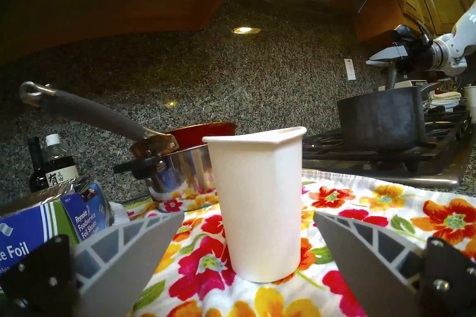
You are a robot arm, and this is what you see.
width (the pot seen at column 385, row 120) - 13.9 cm
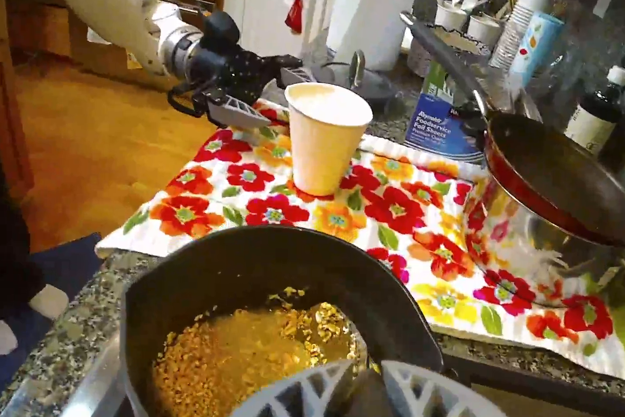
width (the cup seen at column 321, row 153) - 7.8 cm
